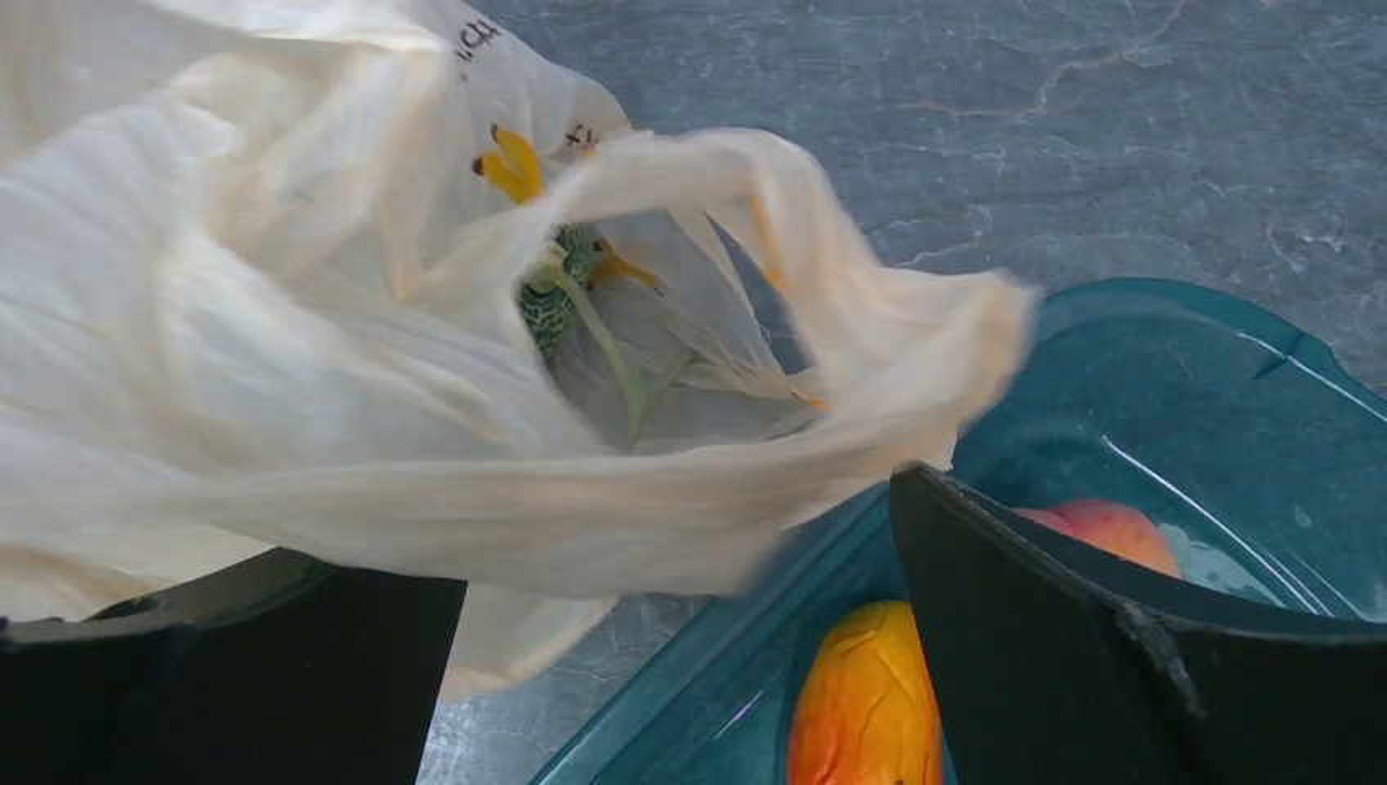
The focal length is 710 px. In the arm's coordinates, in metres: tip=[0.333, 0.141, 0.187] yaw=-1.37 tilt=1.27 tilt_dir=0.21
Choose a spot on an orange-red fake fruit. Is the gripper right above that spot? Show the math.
Orange-red fake fruit: at (864, 720)
Spot straight below the gripper: (702, 581)
Error right in the picture ~ 0.057 m
Error up in the picture ~ -0.054 m
Picture right, in the arm's axes = (cos(yaw), sin(yaw)) = (cos(-1.37), sin(-1.37)) = (0.199, -0.980)
Picture up, in the arm's axes = (-sin(yaw), cos(yaw)) = (0.980, 0.199)
Move = error right * picture right + error up * picture up = 0.057 * (0.199, -0.980) + (-0.054) * (0.980, 0.199) = (-0.042, -0.067) m
Target = tip + move = (0.333, 0.141) + (-0.042, -0.067) = (0.291, 0.074) m
Distance to move = sqrt((-0.042)**2 + (-0.067)**2) = 0.079 m
Lined up (within 0.02 m)? 0.079 >= 0.02, so no
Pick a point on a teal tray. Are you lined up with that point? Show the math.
Teal tray: at (1144, 362)
Spot straight below the gripper: (702, 581)
Error right in the picture ~ 0.175 m
Error up in the picture ~ 0.075 m
Picture right, in the arm's axes = (cos(yaw), sin(yaw)) = (cos(-1.37), sin(-1.37)) = (0.199, -0.980)
Picture up, in the arm's axes = (-sin(yaw), cos(yaw)) = (0.980, 0.199)
Move = error right * picture right + error up * picture up = 0.175 * (0.199, -0.980) + 0.075 * (0.980, 0.199) = (0.108, -0.157) m
Target = tip + move = (0.333, 0.141) + (0.108, -0.157) = (0.441, -0.016) m
Distance to move = sqrt(0.108**2 + (-0.157)**2) = 0.191 m
Lined up (within 0.02 m)? 0.191 >= 0.02, so no
